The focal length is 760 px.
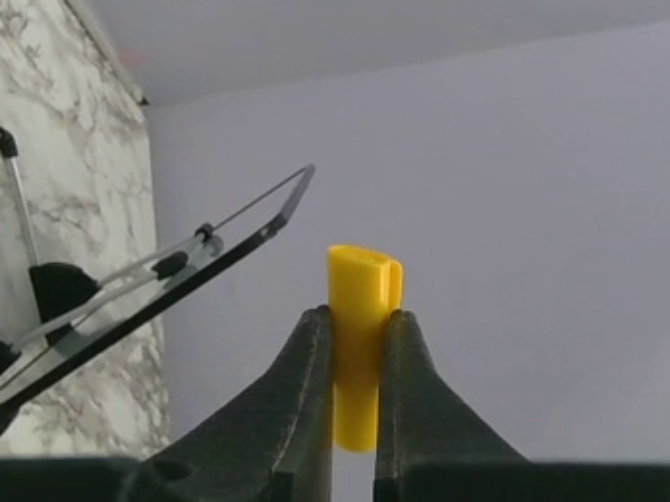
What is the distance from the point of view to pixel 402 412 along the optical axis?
0.092m

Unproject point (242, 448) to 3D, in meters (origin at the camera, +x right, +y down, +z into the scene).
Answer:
(-0.010, 0.021, 0.082)

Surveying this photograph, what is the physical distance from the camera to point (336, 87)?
97.8 cm

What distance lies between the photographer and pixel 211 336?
2.918 ft

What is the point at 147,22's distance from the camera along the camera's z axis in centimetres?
83.6

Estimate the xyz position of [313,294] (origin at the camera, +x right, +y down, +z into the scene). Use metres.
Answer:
(-0.024, 0.051, 0.896)

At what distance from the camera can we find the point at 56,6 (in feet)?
2.306

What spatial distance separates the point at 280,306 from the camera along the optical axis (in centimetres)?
89.5

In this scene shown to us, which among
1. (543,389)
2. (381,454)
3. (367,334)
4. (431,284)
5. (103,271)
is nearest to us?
(381,454)

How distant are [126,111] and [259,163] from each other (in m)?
0.175

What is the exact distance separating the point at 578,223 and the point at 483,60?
9.78 inches

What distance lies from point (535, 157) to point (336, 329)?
82.0 centimetres

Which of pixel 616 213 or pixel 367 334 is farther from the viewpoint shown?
pixel 616 213

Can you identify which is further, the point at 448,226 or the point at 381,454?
the point at 448,226

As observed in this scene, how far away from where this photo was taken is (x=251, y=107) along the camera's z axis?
98.5 cm

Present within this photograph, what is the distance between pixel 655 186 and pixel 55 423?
692 mm

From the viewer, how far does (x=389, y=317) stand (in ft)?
0.452
